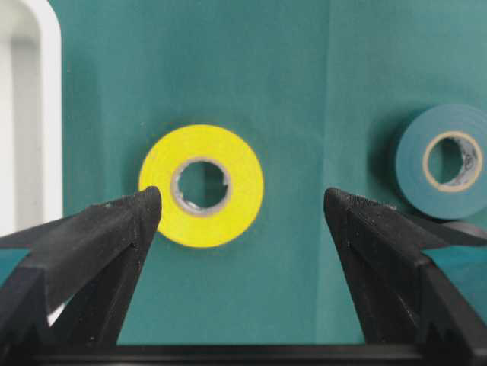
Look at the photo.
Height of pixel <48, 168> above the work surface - 1.7 inches.
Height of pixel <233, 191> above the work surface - 0.7 inches.
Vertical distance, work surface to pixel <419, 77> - 0.0 inches.
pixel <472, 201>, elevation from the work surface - 0.8 inches.
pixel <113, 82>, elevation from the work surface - 0.0 inches.
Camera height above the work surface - 12.3 inches.
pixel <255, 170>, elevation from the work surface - 0.8 inches.
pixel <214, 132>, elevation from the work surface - 0.8 inches.
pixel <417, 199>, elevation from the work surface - 0.7 inches.
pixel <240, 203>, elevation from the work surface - 0.7 inches.
